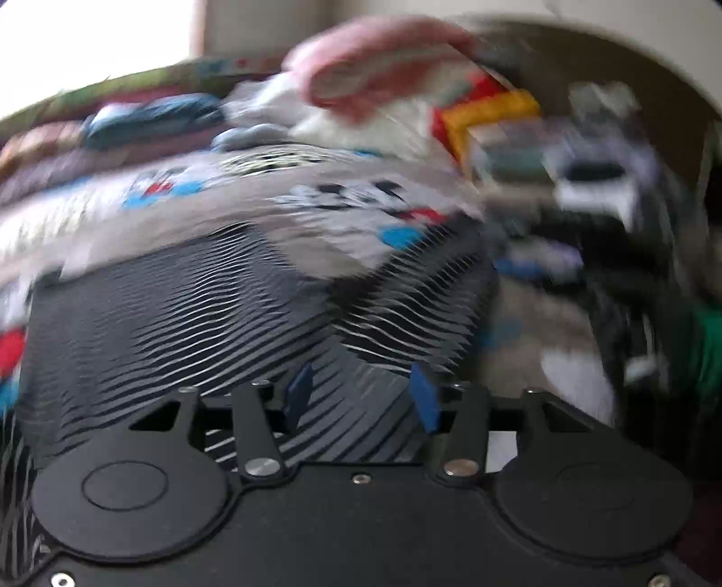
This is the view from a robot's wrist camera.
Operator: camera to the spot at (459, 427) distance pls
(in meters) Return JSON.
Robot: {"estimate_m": 0.075}
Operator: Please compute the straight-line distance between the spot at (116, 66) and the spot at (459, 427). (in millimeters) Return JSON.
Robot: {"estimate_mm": 1946}
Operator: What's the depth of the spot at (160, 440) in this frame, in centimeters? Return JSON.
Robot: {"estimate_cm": 6.2}
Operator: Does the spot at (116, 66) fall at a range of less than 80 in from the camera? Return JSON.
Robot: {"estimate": true}
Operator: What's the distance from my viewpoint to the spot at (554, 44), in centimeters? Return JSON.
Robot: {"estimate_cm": 74.8}
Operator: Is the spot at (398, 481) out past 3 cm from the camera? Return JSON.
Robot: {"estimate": true}
